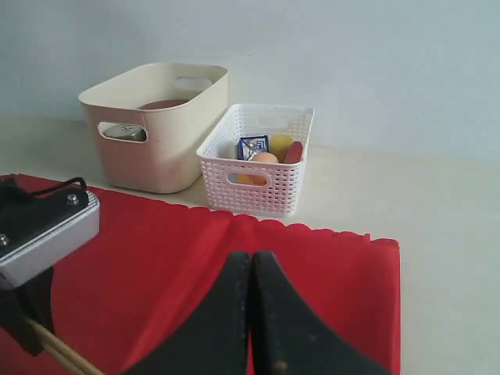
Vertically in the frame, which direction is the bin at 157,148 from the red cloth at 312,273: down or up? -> up
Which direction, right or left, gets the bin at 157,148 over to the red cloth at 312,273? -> right
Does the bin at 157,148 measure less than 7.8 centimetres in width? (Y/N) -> N
